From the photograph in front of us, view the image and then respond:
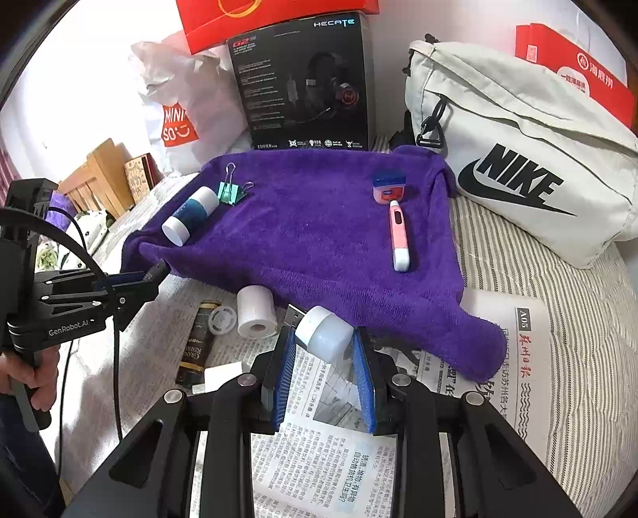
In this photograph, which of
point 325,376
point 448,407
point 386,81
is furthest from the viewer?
point 386,81

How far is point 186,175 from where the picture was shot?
1.355ft

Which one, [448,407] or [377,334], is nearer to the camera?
[448,407]

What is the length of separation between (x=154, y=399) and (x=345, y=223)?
0.802 ft

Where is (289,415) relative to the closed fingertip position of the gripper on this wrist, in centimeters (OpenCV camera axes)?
(-2.4, 5.8, 1.1)

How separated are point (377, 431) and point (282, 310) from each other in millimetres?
142

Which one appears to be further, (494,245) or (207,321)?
(494,245)

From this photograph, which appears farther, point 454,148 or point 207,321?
point 454,148

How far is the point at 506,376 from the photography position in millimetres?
128

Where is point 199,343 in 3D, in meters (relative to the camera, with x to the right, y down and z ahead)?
(-0.099, 0.057, 0.170)

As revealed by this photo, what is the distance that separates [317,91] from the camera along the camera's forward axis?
292 millimetres

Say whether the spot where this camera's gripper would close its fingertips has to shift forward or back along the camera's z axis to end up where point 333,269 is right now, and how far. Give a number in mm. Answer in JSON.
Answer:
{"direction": "forward", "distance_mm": 79}

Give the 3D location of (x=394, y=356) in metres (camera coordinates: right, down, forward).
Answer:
(0.049, 0.059, 0.159)

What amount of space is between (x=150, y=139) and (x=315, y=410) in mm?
544

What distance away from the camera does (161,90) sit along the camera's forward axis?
22.9 centimetres

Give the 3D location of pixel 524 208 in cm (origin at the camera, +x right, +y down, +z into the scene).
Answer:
(21.5, -6.7, 19.1)

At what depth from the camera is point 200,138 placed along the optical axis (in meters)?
0.335

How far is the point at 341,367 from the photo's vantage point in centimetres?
15.9

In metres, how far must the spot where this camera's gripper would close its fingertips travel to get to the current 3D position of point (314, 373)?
0.046

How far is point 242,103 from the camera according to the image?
329 mm

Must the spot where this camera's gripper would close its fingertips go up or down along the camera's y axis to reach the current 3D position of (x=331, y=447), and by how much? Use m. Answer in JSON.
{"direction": "down", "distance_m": 0.073}

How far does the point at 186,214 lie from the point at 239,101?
0.806 feet

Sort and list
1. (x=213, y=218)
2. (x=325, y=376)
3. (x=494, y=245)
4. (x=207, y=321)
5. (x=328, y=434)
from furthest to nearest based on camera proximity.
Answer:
(x=213, y=218), (x=494, y=245), (x=207, y=321), (x=325, y=376), (x=328, y=434)

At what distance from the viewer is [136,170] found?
603 mm

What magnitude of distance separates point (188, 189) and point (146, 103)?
251 mm

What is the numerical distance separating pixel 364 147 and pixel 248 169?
0.599 ft

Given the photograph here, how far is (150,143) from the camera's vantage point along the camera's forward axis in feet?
1.219
